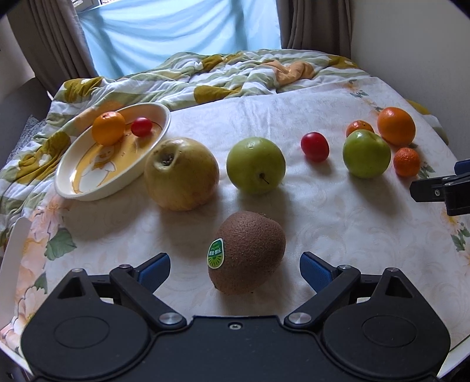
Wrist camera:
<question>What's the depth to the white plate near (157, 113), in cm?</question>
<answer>29.1 cm</answer>
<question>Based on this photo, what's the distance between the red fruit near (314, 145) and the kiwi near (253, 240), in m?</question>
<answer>0.132 m</answer>
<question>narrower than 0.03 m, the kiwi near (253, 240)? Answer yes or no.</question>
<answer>no</answer>
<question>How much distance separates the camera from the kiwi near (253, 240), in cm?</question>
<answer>13.8 cm</answer>
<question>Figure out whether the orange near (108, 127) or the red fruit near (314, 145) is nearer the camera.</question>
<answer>the red fruit</answer>
